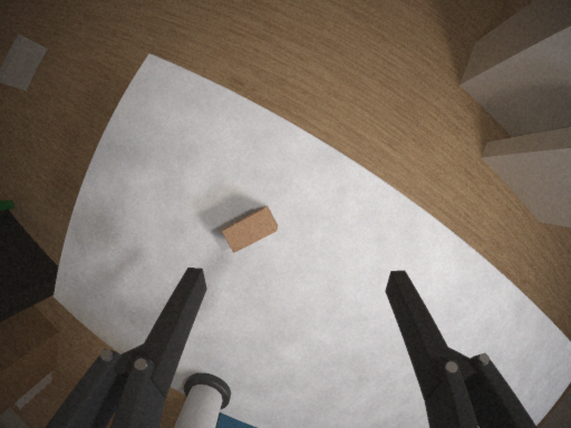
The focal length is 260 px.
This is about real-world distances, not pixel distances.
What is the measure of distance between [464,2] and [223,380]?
2.21m

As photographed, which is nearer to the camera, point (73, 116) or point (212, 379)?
point (212, 379)

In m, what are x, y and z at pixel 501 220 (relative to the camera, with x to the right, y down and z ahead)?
(1.259, 0.036, 1.183)

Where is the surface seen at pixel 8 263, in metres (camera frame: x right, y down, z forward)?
(-1.584, 0.284, 0.892)

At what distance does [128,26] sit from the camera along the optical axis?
108.0cm

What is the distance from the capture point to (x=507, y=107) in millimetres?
957

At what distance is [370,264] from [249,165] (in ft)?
0.77

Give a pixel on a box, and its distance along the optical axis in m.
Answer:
[250, 229], 0.329 m

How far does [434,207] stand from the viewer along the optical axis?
3.869ft

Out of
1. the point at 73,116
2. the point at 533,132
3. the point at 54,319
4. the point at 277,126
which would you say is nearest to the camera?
the point at 277,126

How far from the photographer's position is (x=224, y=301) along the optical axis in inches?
15.50

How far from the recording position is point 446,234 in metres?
0.38

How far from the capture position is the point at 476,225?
3.896 ft

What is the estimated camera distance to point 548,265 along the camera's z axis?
47.81 inches

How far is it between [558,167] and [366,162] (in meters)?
0.93

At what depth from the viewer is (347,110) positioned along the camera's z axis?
113.7 cm

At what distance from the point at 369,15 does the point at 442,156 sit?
844mm

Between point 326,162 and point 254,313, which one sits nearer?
point 326,162
